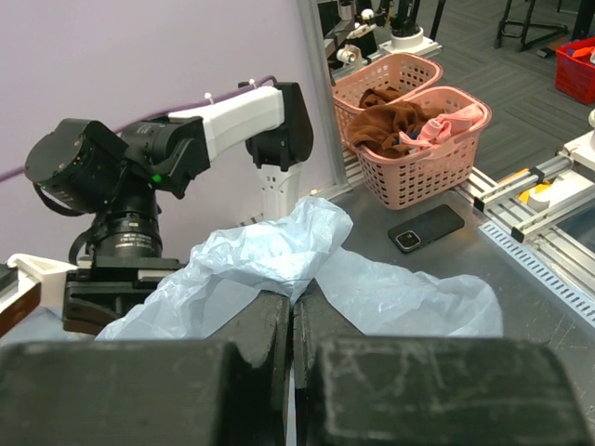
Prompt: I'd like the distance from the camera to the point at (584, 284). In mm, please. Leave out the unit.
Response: 737

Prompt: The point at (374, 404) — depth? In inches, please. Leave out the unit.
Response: 1.2

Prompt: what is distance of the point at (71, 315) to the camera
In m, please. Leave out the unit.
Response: 0.306

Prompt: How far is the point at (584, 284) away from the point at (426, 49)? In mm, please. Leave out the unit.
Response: 974

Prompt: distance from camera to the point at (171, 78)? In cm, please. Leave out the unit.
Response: 76.0

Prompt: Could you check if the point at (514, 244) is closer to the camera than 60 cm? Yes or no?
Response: no

